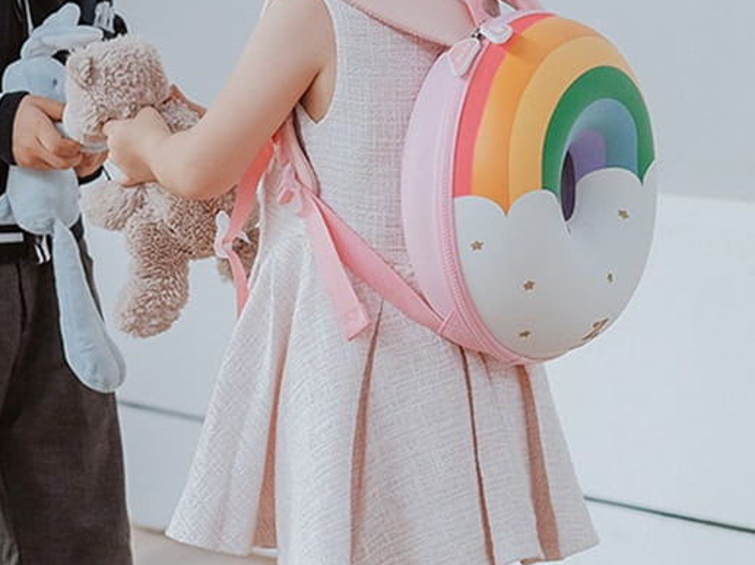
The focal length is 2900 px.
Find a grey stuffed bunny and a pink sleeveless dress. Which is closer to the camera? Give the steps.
Grey stuffed bunny: at (60, 208), depth ≈ 233.0 cm
Pink sleeveless dress: at (374, 399), depth ≈ 210.2 cm
Compare the depths: 210.2 < 233.0
Closer: pink sleeveless dress
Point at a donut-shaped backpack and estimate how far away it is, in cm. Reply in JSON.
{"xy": [491, 167], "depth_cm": 203.3}
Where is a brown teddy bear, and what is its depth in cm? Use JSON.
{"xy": [142, 205], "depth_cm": 225.1}
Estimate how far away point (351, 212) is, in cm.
211.8
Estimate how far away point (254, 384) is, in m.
2.145
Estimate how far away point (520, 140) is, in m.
2.035
